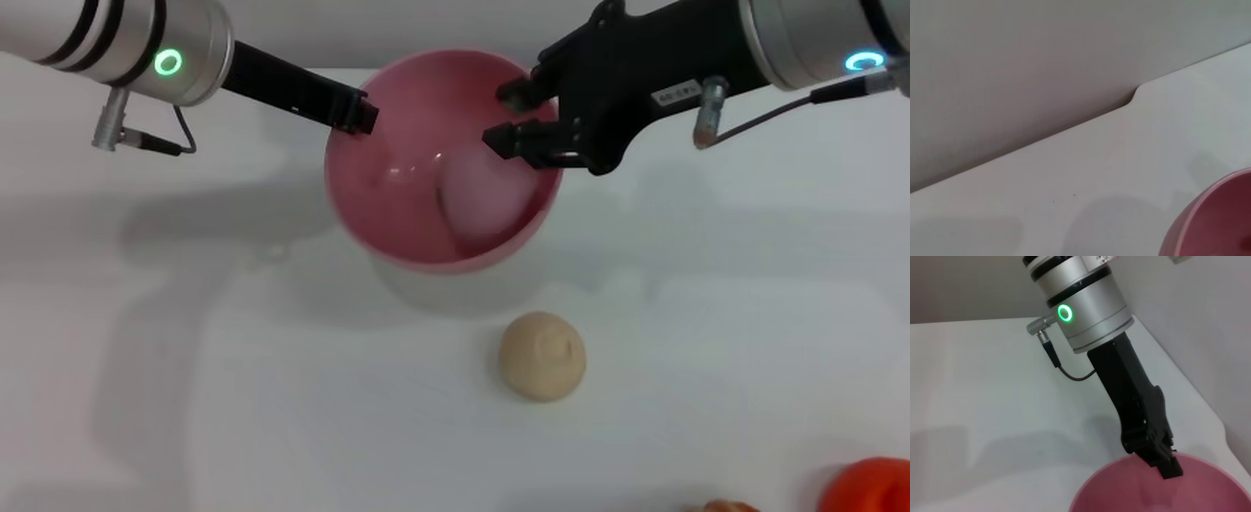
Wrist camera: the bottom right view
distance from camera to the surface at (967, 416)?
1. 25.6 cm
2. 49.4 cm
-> 2
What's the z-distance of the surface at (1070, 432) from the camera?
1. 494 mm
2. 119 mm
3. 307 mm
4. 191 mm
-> 1
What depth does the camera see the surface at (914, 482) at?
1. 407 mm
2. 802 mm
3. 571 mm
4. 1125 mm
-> 1
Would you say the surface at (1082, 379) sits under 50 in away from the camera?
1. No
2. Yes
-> 2
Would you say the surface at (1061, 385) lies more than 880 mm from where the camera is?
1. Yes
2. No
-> 2
